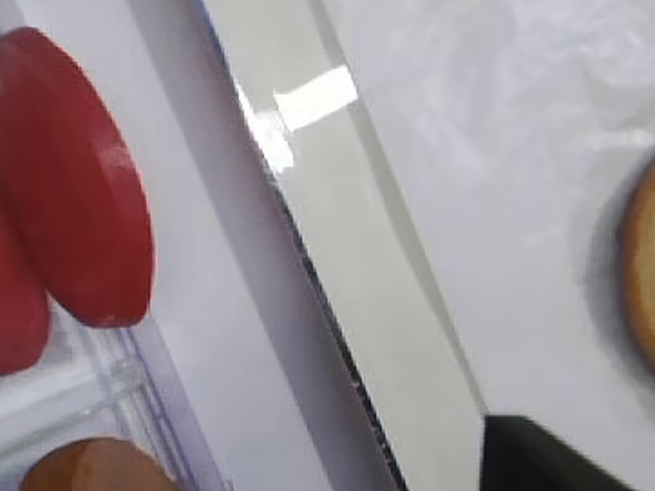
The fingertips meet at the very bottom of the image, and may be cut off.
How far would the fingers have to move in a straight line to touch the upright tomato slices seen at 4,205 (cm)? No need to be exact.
17 cm.

